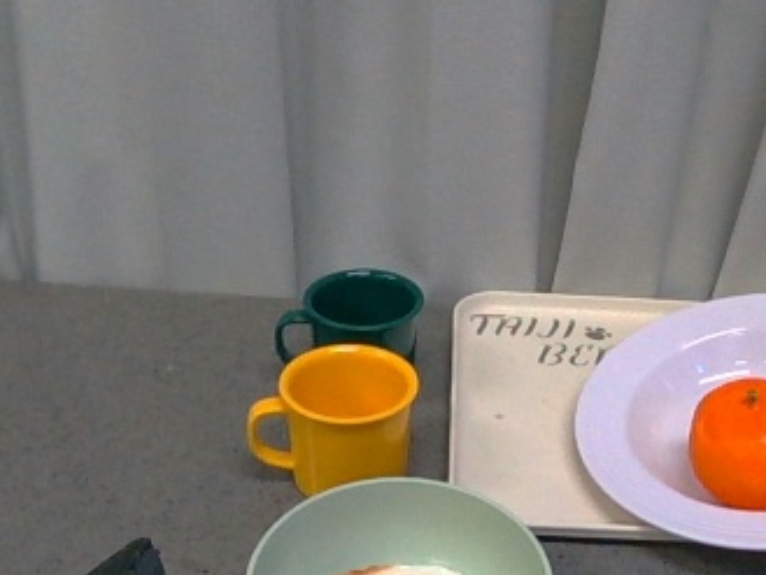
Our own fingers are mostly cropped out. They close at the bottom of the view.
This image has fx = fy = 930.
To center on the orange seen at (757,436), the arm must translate right.
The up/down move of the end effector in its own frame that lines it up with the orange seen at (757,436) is 204 millimeters down.
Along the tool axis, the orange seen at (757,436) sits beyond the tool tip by 356 millimeters.
